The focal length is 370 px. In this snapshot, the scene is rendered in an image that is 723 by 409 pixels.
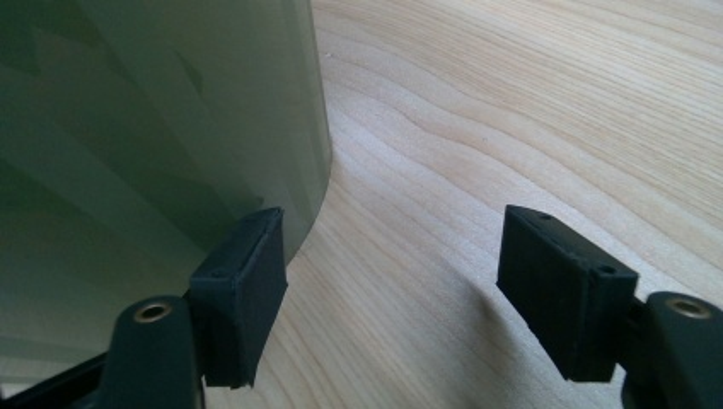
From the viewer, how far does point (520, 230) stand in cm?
8.4

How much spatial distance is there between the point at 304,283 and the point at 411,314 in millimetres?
37

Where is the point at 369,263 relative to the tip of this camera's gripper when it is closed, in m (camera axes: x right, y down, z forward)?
(-0.006, 0.013, 0.013)

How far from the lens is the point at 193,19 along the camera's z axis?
6.7 cm

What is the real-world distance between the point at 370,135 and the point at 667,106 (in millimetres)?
117

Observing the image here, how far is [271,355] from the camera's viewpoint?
0.11 metres

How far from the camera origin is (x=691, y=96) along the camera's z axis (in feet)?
0.48

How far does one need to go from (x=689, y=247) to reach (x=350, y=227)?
4.25 inches

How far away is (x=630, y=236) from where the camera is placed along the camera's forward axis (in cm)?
11.9

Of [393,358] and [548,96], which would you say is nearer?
[393,358]

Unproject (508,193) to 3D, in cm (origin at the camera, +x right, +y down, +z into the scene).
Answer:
(5.3, -0.4, 13.3)

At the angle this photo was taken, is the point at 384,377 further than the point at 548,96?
No

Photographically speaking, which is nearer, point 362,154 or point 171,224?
point 171,224

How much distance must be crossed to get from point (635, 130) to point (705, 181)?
28mm

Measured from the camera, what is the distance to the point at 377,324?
0.375 feet

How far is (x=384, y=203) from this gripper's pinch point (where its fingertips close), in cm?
2.6

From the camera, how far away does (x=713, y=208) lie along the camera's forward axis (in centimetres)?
12.0

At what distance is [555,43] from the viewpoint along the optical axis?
17.3 centimetres

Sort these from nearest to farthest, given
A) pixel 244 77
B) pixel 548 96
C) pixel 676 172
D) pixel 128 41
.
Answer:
1. pixel 128 41
2. pixel 244 77
3. pixel 676 172
4. pixel 548 96

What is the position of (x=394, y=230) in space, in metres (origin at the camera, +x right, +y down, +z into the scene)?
(0.012, 0.009, 0.131)

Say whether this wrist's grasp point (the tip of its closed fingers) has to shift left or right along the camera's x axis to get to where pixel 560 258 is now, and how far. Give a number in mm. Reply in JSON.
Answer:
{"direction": "right", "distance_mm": 29}

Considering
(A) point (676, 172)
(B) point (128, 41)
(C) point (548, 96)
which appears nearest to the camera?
(B) point (128, 41)

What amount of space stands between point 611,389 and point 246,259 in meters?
0.09

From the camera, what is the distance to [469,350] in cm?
10.7

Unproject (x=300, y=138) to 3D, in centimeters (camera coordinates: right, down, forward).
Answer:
(-1.8, -2.0, 11.2)

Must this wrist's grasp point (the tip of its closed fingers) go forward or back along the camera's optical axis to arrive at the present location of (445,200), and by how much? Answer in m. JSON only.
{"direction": "forward", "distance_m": 0.022}

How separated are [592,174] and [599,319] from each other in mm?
86
